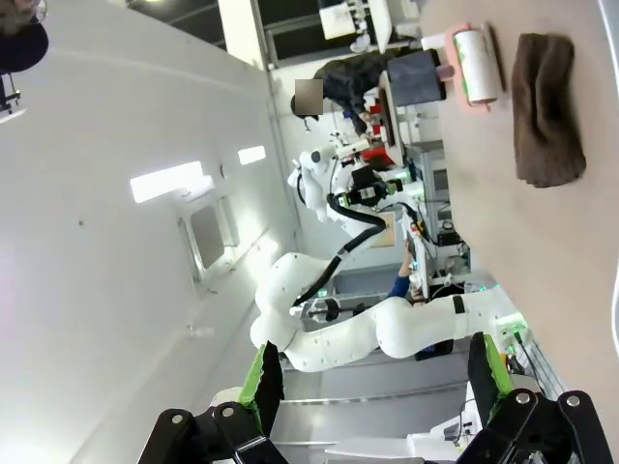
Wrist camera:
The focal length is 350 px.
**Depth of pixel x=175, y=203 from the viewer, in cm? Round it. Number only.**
258

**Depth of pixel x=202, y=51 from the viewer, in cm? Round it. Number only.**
331

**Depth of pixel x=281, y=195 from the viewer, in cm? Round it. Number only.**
535

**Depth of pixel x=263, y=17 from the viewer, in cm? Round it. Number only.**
496

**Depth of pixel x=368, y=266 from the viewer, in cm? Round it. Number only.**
582

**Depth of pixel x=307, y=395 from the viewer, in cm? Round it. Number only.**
363

